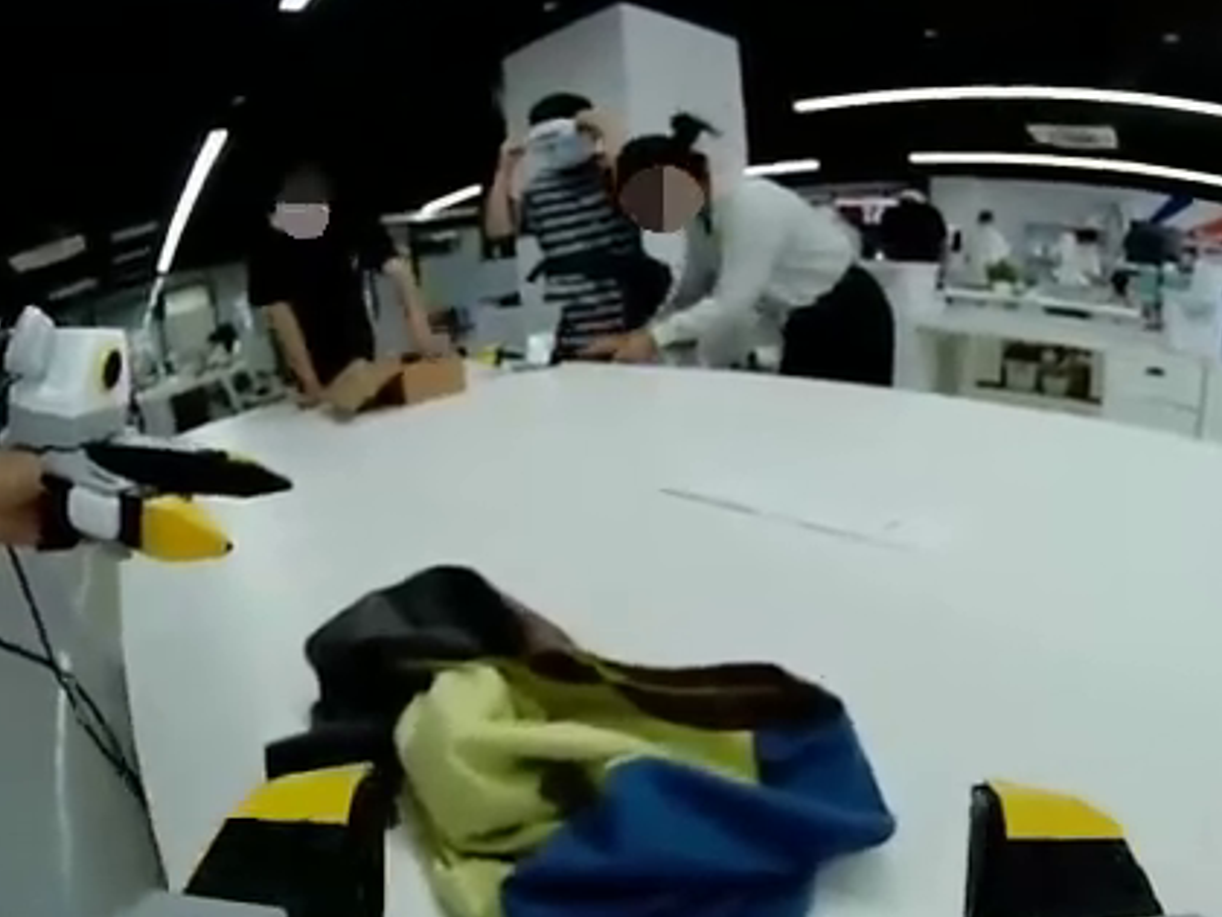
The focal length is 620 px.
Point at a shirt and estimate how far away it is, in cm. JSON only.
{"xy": [772, 254], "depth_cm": 140.3}
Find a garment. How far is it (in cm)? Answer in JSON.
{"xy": [306, 272], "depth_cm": 133.2}
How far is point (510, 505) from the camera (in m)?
0.67
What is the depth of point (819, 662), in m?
0.38
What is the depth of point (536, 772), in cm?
23.6
